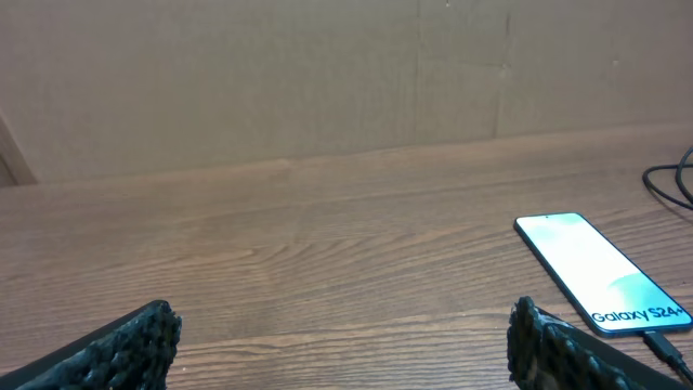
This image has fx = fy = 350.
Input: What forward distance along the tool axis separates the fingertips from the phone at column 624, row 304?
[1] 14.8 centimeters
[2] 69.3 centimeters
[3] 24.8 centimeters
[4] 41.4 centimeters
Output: 1
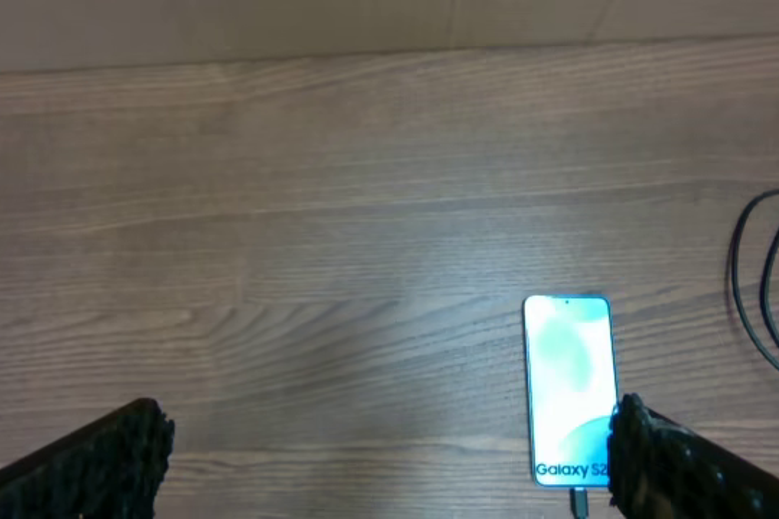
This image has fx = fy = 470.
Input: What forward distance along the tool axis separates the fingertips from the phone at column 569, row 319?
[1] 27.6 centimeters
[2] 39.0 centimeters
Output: 1
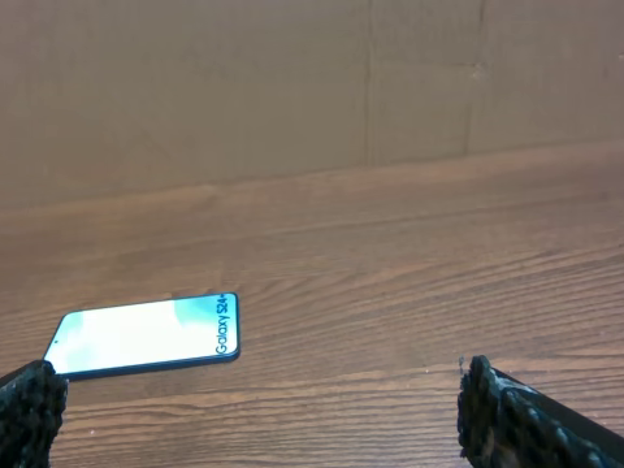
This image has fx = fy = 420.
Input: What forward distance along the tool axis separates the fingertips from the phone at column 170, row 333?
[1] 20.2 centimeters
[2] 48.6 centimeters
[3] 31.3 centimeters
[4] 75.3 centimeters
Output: 1
